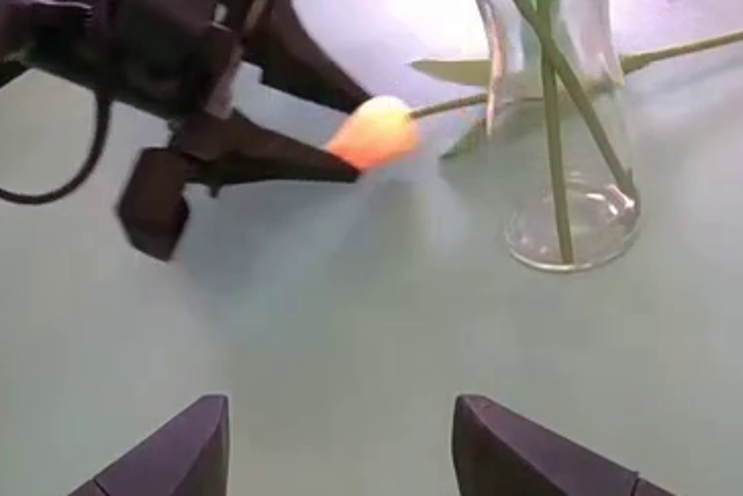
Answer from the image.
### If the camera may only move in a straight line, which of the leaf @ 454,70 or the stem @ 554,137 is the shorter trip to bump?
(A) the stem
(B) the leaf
(A) the stem

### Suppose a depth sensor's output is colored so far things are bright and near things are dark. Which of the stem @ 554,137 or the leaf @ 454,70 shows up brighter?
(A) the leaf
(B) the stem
(A) the leaf

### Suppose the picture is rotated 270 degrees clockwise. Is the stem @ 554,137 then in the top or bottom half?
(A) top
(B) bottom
(A) top

